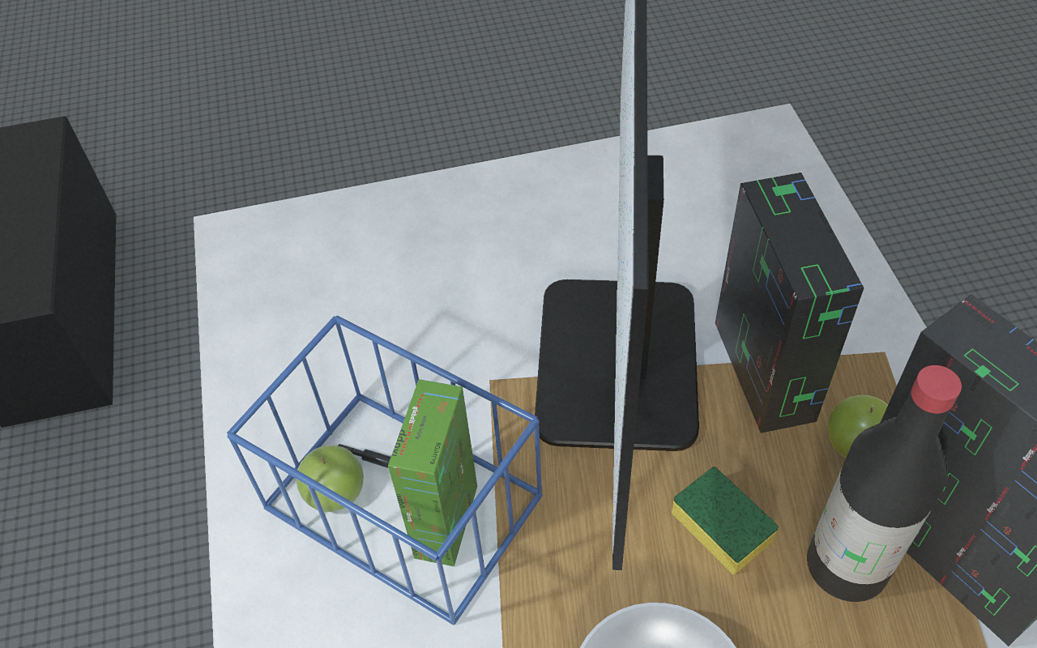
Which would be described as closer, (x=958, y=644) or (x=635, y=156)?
(x=635, y=156)

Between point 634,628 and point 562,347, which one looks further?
point 562,347

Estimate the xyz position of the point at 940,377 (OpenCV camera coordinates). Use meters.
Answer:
(0.300, 0.038, 0.724)

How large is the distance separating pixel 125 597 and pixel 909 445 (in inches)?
53.79

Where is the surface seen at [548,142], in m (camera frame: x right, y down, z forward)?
(0.069, -0.411, 2.313)

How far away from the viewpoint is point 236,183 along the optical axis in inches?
89.54

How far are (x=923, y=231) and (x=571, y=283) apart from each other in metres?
1.223

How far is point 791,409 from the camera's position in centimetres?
102.3

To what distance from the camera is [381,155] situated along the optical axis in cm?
231.2

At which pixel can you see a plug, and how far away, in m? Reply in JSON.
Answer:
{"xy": [369, 456], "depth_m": 1.038}

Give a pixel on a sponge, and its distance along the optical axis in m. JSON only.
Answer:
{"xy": [724, 519], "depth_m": 0.956}

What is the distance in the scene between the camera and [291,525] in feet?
3.283

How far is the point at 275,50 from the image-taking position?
2.563 metres

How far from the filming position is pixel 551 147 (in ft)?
7.562

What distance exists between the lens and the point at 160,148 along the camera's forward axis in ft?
7.728

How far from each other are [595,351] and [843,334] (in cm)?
27.7

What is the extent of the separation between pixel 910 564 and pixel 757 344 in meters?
0.248

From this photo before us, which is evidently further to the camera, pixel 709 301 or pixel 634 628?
pixel 709 301

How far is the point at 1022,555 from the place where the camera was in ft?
2.702
